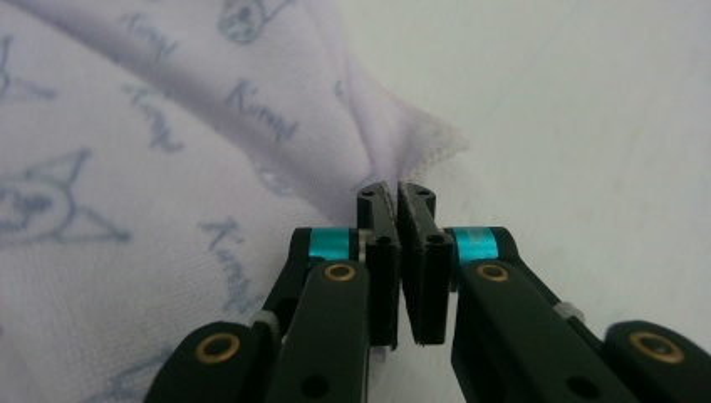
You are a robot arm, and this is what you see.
estimated depth of the spot at [413, 232]: 8.6 centimetres
closer to viewer the spot at [69, 291] vs the spot at [238, 170]: the spot at [69, 291]
the spot at [136, 331] depth value: 9.4 centimetres
distance the spot at [238, 170] to the spot at [356, 294]: 8.2 centimetres
depth of the spot at [458, 266]: 8.0 centimetres
real distance the spot at [69, 291] to the spot at [413, 232]: 9.5 centimetres
larger camera distance the spot at [495, 150] or the spot at [356, 294]: the spot at [495, 150]
